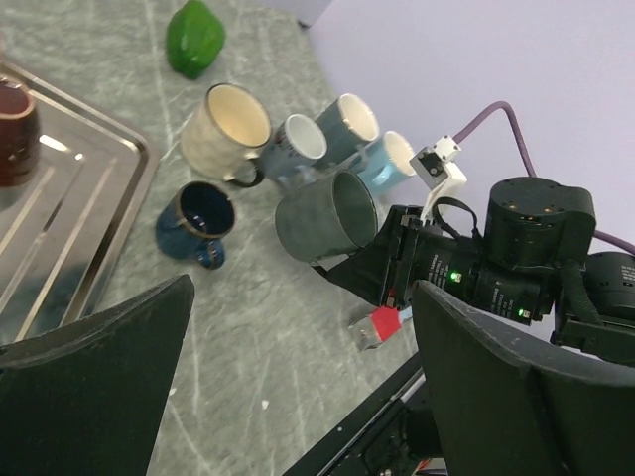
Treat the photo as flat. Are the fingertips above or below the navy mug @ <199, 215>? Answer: below
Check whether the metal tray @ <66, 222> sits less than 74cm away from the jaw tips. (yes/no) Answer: yes
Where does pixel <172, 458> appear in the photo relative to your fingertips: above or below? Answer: below
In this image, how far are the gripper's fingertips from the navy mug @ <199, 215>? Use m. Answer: roughly 0.309m
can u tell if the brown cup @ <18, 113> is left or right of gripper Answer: left
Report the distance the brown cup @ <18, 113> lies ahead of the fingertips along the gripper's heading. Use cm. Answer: roughly 18.0cm
